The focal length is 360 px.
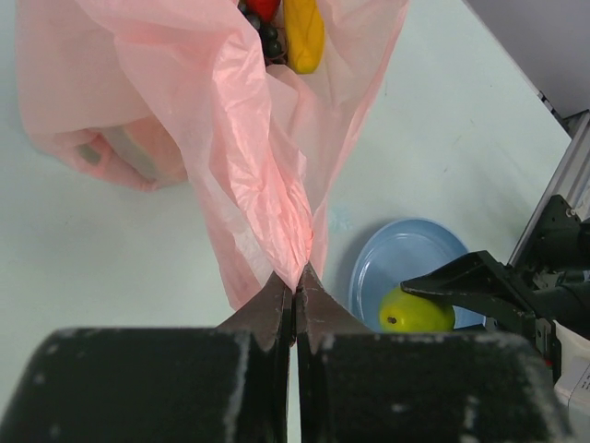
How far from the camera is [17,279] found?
30.2 centimetres

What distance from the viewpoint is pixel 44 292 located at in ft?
1.01

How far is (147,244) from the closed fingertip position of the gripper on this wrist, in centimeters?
24.2

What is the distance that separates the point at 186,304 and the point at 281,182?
0.27 m

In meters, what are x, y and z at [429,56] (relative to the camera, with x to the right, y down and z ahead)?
(0.195, -0.249, 0.532)

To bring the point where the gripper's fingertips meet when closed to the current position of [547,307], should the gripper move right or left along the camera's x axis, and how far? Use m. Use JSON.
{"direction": "right", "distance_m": 0.194}

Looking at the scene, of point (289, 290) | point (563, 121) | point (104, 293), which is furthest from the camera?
point (563, 121)

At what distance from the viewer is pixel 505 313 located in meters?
0.28

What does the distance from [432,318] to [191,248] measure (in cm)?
24.1

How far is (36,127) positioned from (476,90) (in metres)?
0.58

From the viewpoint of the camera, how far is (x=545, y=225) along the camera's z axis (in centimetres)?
55.2

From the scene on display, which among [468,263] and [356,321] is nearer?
[356,321]

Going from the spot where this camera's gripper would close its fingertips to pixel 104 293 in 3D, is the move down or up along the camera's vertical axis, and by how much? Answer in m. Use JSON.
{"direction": "down", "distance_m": 0.044}

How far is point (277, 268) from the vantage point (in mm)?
108

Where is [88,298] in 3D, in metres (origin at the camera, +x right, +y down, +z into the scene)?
(-0.187, 0.066, 0.318)

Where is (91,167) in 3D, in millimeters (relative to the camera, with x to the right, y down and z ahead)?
(-194, -54, 337)

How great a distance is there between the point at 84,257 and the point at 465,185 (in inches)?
18.93

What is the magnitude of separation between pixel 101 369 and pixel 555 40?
810 millimetres

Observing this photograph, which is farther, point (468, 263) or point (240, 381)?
point (468, 263)

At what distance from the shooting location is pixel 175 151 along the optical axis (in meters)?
0.35

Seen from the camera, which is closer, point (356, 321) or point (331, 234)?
point (356, 321)

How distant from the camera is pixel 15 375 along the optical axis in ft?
0.95

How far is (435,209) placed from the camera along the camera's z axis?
1.596 ft

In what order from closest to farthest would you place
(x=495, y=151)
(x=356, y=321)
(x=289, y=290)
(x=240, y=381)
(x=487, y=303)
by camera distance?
(x=240, y=381) → (x=356, y=321) → (x=289, y=290) → (x=487, y=303) → (x=495, y=151)

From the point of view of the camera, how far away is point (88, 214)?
330 mm

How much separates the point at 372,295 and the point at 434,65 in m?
0.36

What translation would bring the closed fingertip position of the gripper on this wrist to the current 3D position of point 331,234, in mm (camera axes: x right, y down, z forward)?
(41, -6, 271)
